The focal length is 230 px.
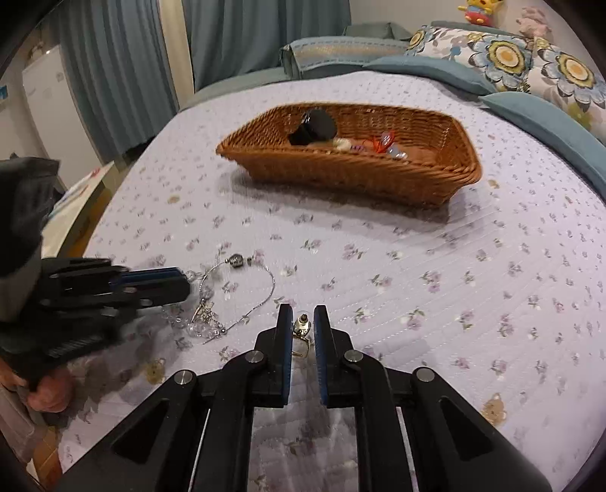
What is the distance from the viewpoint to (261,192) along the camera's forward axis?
26.2 centimetres

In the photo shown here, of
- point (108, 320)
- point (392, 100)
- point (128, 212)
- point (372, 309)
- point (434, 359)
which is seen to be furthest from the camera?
point (392, 100)

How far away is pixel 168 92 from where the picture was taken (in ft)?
4.902

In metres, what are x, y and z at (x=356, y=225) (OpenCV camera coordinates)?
(0.050, -0.024, 0.210)

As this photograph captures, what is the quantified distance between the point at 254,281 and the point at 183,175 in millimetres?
255

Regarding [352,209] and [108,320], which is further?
[352,209]

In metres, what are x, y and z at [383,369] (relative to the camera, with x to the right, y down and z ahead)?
(0.028, 0.041, 0.069)

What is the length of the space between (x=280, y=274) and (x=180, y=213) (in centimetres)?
16.2

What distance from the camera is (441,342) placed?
12.3 cm

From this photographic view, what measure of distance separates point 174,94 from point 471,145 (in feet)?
7.579

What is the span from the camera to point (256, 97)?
675 millimetres

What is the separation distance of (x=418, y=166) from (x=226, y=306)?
18.5 cm

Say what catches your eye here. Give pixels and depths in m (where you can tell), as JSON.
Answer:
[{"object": "brown wicker basket", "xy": [341, 174], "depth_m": 0.213}, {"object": "small gold earring", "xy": [301, 326]}, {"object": "lilac flowered bedspread", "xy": [455, 265], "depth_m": 0.161}]

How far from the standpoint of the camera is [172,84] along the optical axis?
4.715 ft

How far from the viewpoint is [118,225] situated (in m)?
0.261

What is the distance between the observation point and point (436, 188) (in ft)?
0.572

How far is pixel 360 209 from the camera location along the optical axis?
0.225 metres

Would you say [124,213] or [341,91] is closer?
[124,213]
